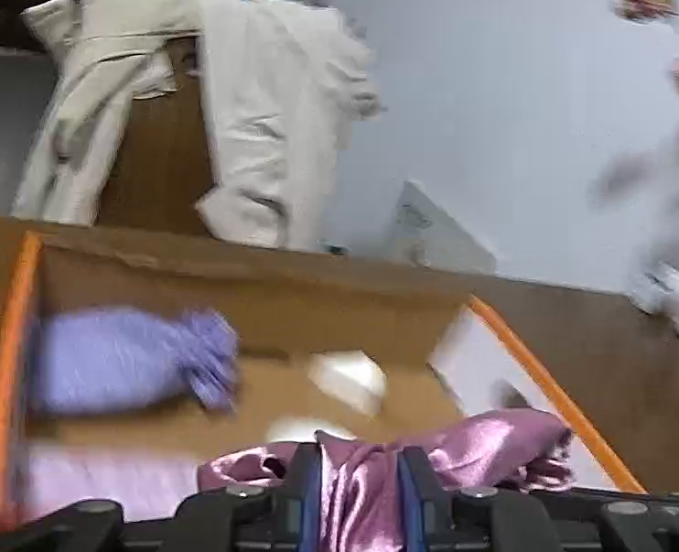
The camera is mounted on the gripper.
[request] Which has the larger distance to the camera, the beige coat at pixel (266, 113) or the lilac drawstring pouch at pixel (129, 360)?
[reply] beige coat
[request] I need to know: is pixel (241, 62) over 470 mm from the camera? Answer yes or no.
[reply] Yes
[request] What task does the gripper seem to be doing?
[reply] Moving a fabric item at a box
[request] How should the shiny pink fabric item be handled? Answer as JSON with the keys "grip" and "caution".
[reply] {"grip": "gentle pinch on the gathered cloth", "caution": "avoid snagging or tearing the fabric"}
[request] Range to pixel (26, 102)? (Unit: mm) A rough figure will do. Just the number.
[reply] 3190
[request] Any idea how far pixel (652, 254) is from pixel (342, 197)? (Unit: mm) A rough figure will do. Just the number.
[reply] 1132
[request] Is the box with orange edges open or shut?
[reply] Open
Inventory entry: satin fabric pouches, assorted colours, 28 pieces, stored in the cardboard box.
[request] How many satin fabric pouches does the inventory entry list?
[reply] 28 pieces
